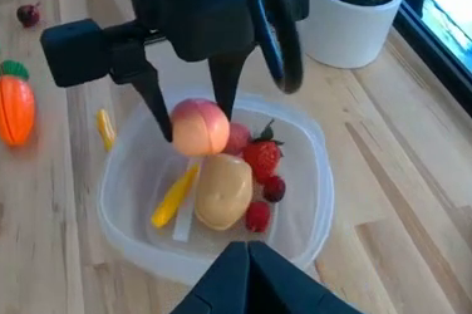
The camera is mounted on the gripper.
> If the picture were reflected across its vertical centre line, is the strawberry at pixel x=259, y=211 then to the left or right of the orange toy carrot?
Left.
> Going from the top of the image toward the bottom, which do you get to later: the orange toy carrot or the strawberry at pixel x=259, y=211?
The strawberry.
> Which side of the beige potato, left or right, should a spoon go if it must sit between the beige potato and the tupperware in the picture?
Left.
> To reach the orange toy carrot from the image centre, should the gripper move away from or towards the image's right edge?
Away from.
> Suppose this photo were printed on window glass so it reads correctly from indoors. Seen from outdoors, is the tupperware to the right or left of the strawberry at pixel x=259, y=211?
Right.
